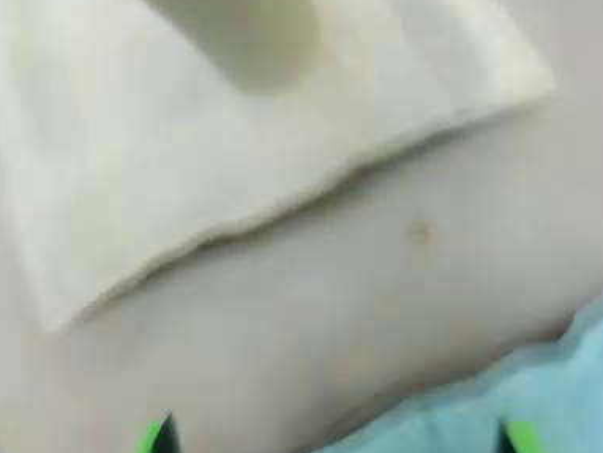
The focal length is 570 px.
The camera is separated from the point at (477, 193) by 340 millimetres.
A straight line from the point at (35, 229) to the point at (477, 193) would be 310 millimetres long.
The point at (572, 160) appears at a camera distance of 332 millimetres.
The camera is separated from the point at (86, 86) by 393 millimetres.
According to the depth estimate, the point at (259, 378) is 350 millimetres from the camera.
